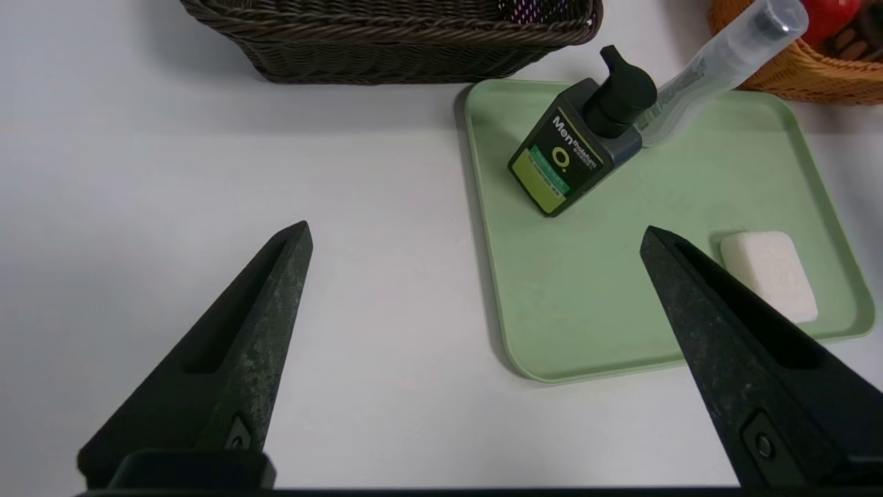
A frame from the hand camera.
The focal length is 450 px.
1. If a robot told to pick up whichever of the dark bottle @ (x=583, y=139) or the soap bar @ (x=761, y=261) is on the left grabbed the wrong one, which did it grab? Format: JSON
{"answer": "the soap bar"}
2. Which of the soap bar or the dark bottle @ (x=583, y=139) has the larger y coordinate if y increases upward in the image? Format: JSON
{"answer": "the dark bottle"}
3. To grab the soap bar from the side while staying clear of the dark bottle @ (x=583, y=139), approach from its right or left side, camera's view? Format: JSON
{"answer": "right"}
